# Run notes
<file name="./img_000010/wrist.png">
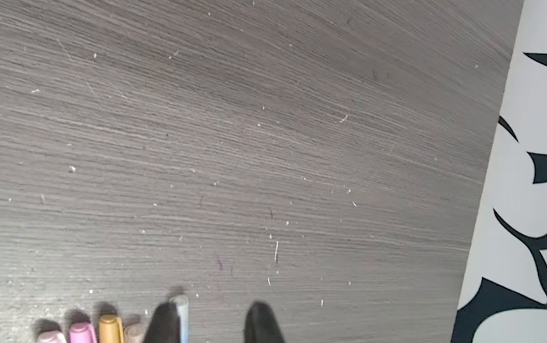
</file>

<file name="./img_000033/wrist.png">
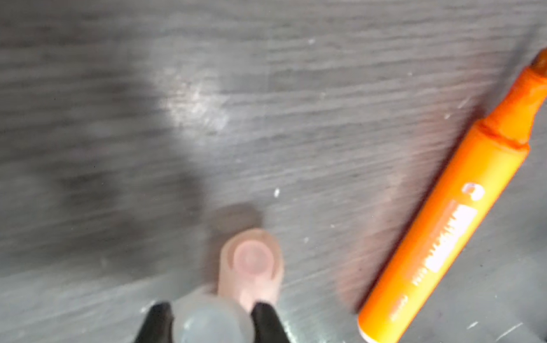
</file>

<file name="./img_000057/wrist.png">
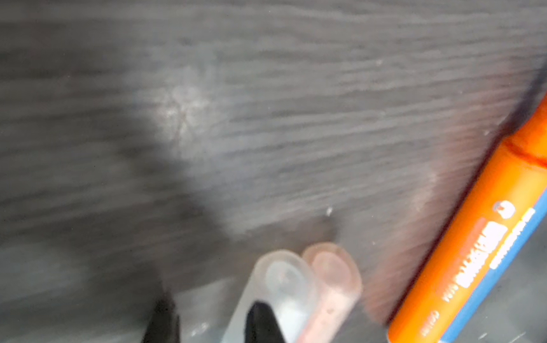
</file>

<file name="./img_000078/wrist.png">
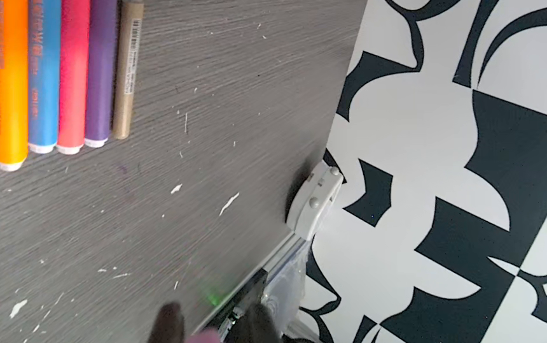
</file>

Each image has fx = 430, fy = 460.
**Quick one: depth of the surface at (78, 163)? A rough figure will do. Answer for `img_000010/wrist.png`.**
About 27 cm.

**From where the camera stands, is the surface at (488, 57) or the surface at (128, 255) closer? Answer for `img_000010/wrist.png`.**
Closer: the surface at (128, 255)

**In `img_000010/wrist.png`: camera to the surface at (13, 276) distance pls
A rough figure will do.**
The surface at (13, 276) sits about 26 cm away.

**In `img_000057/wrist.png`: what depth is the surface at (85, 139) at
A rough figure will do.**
Around 6 cm.

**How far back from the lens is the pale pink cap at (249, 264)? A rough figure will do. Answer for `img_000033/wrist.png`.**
I'd estimate 11 cm.

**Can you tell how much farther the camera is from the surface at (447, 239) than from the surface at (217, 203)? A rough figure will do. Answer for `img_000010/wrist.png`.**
It's 28 cm deeper.

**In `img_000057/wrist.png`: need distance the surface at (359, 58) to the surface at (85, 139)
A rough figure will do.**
Best guess: 5 cm.

